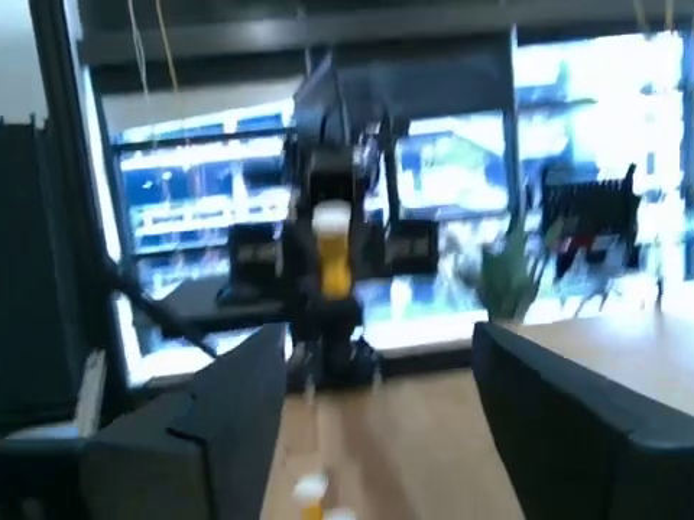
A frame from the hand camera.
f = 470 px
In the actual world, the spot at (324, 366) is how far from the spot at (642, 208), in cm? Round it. 329 cm
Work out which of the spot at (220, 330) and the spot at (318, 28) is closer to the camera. the spot at (220, 330)
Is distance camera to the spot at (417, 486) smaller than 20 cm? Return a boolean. false
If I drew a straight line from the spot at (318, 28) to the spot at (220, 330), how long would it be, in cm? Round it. 252 cm
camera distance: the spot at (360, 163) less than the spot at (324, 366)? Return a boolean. true
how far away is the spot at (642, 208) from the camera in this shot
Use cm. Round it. 324 cm
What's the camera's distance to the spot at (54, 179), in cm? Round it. 68 cm
